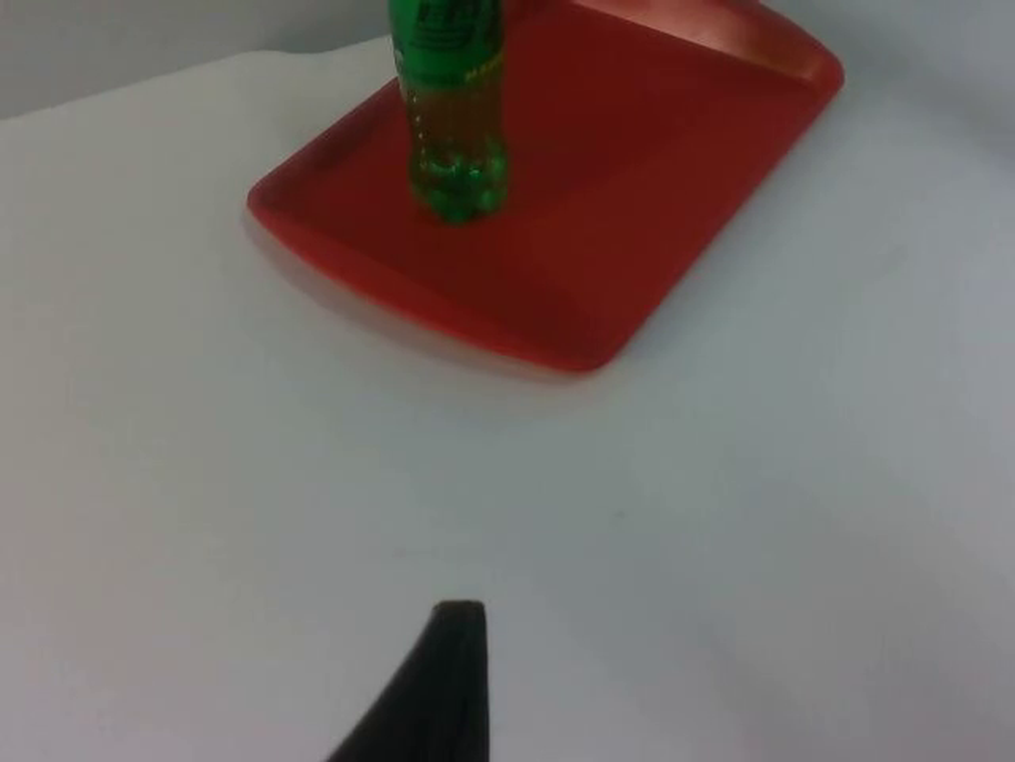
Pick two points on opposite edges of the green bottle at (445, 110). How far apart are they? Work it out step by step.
Actual size: about 5.2 cm
Endpoints: (408, 112), (500, 108)
Size in pixels = sqrt((500 - 408)^2 + (112 - 108)^2) = 92 px
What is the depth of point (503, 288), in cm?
55.7
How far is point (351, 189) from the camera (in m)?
0.614
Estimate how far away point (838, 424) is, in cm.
49.8
